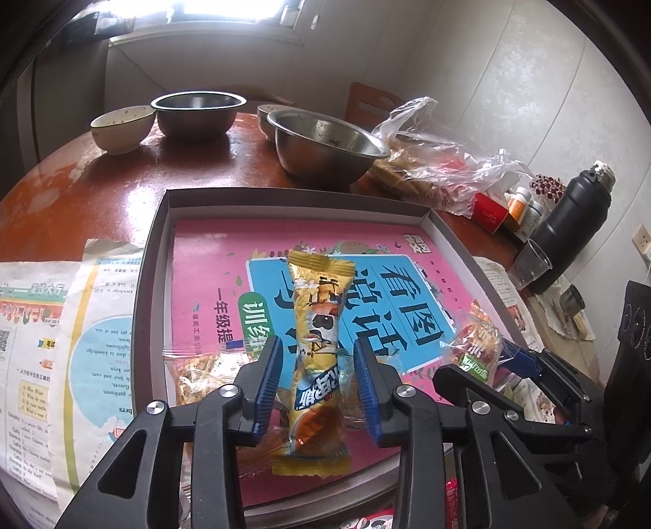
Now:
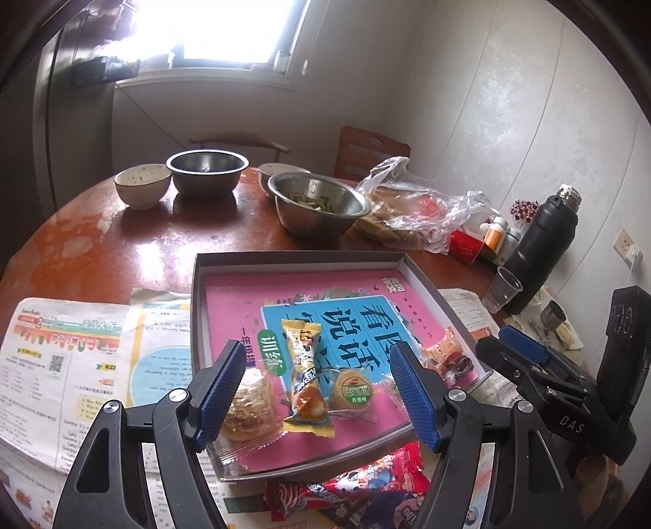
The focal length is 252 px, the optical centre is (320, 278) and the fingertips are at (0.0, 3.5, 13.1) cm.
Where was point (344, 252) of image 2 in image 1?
[359, 197]
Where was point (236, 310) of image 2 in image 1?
[213, 264]
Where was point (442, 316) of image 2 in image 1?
[475, 286]
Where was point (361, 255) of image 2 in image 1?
[379, 204]
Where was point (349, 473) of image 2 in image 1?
[371, 521]
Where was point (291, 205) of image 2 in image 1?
[295, 139]
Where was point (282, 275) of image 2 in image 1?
[278, 221]
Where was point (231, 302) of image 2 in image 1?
[207, 254]
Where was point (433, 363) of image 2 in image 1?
[467, 344]
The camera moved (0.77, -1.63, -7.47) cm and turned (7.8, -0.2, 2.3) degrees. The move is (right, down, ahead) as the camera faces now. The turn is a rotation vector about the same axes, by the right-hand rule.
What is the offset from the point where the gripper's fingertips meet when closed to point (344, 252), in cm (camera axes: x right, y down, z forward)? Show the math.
Same point in image 1: (359, 197)
Lens distortion: too large to triangulate
Depth ≈ 33.2 cm
Right of the camera = (x − centre x) × depth ÷ focal length = (344 − 320) × 33.2 ÷ 252 = 3.2 cm
Down from the camera = (y − centre y) × depth ÷ focal length = (252 − 278) × 33.2 ÷ 252 = -3.4 cm
From the fingertips = (right, down, depth) − fingertips = (3.2, -3.4, 33.2) − (0.0, 3.5, 13.1) = (3.2, -6.9, 20.1) cm
Is that point where the fingertips would close? no
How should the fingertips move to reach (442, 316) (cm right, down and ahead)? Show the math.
Same point in image 1: (475, 286)
Lens distortion: too large to triangulate
Depth ≈ 31.5 cm
Right of the camera ≈ 16.7 cm
Down from the camera ≈ 5.2 cm
From the fingertips = (right, down, depth) − fingertips = (16.7, 5.2, 31.5) − (0.0, 3.5, 13.1) = (16.7, 1.7, 18.4) cm
Is that point where the fingertips would close? no
